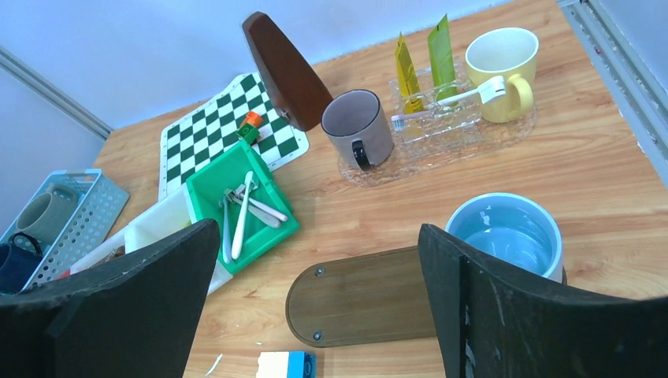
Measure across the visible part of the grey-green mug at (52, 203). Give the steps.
True span ~ 13.5 cm
Endpoints: (31, 235), (65, 186)
Span in pixels = sqrt((65 - 31)**2 + (235 - 186)**2) = 60 px
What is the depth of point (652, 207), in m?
0.350
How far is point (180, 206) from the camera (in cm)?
57.5
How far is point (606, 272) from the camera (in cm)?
33.5
